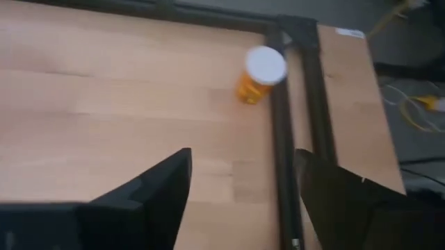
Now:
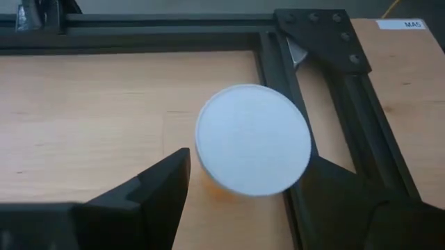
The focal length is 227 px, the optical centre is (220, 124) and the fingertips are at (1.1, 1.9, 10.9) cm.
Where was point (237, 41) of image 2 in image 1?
[255, 27]
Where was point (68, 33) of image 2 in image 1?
[175, 10]
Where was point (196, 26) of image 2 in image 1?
[236, 16]
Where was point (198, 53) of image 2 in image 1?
[234, 31]
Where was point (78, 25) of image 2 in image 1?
[179, 7]
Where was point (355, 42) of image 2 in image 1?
[316, 37]
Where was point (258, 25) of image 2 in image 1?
[267, 20]
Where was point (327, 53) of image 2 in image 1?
[301, 41]
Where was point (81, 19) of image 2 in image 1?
[180, 4]
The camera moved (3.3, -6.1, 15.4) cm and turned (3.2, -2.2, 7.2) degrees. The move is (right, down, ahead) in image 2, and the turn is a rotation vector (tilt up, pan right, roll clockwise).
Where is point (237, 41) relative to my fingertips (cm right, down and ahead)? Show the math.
Same point in image 1: (255, 27)
Lens distortion: small
Corrected for the turn = (255, 27) rotated by (-3.2, 2.2, -7.2) degrees = (252, 37)
Shift in x = 252 - 237 = 15 px
Pixels from centre = 252 - 220 = 32 px
Depth = (focal length * move right - pixels from centre * move ahead) / shift = (227 * 3.3 - 32 * 15.4) / 15 = (749.1 - 492.8) / 15 = 256.3 / 15 = 17.1 cm
Right of the camera = (x - centre x) * depth / focal length = (237 - 220) * 17.1 / 227 = 1.3 cm
Down from the camera = (y - centre y) * depth / focal length = (41 - 124) * 17.1 / 227 = -6.3 cm
From the fingertips = (right, down, depth) - fingertips = (1.3, -6.3, 17.1) - (1.1, 1.9, 10.9) = (0.2, -8.2, 6.2) cm
Would closing now pinch that exact spot? no
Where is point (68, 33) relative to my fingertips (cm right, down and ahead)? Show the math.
Same point in image 1: (175, 10)
Lens distortion: small
Corrected for the turn = (175, 10) rotated by (-3.2, 2.2, -7.2) degrees = (172, 32)
Shift in x = 172 - 68 = 104 px
Pixels from centre = 172 - 220 = -48 px
Depth = (focal length * move right - pixels from centre * move ahead) / shift = (227 * 3.3 - (-48) * 15.4) / 104 = (749.1 - (-739.2)) / 104 = 1488.3 / 104 = 14.3 cm
Right of the camera = (x - centre x) * depth / focal length = (68 - 220) * 14.3 / 227 = -9.6 cm
Down from the camera = (y - centre y) * depth / focal length = (33 - 124) * 14.3 / 227 = -5.7 cm
From the fingertips = (right, down, depth) - fingertips = (-9.6, -5.7, 14.3) - (1.1, 1.9, 10.9) = (-10.7, -7.6, 3.4) cm
Would closing now pinch that exact spot? no
